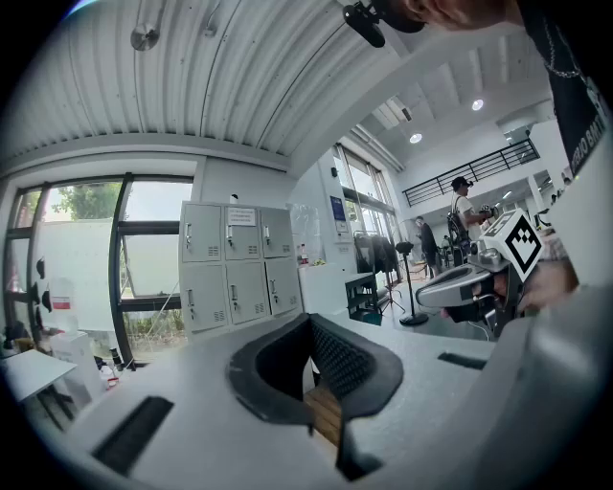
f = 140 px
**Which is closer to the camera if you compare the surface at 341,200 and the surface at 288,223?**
the surface at 288,223

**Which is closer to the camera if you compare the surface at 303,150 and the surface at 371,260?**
the surface at 303,150

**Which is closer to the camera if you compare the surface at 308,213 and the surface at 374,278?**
the surface at 308,213

